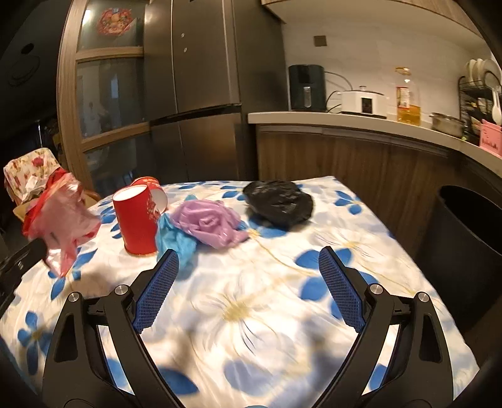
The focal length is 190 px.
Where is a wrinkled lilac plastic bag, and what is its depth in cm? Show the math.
Position in the image: (213, 222)
Edges: (181, 204), (243, 240)
Size in the image = √((243 - 181)² + (240 - 204)²) = 72 px
Actual size ≈ 9.0 cm
Distance from the camera = focal length × actual size / size in the image = 190 × 9.0 / 72 = 23.8 cm
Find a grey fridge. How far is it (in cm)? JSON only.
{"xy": [215, 65], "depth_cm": 67.2}
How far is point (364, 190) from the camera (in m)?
0.70
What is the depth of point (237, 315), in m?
0.15
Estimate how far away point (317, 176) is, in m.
0.80
